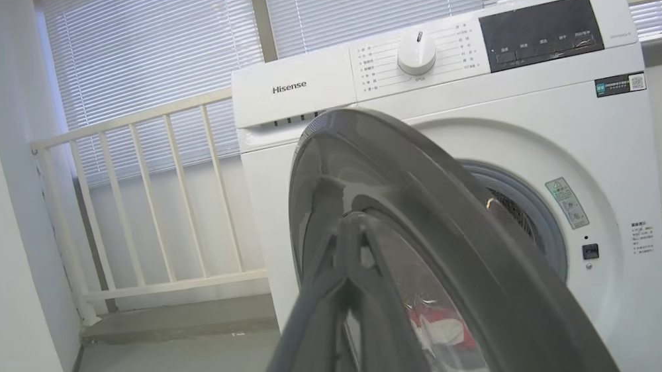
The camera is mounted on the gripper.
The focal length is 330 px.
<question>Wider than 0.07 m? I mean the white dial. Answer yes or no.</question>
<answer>no</answer>
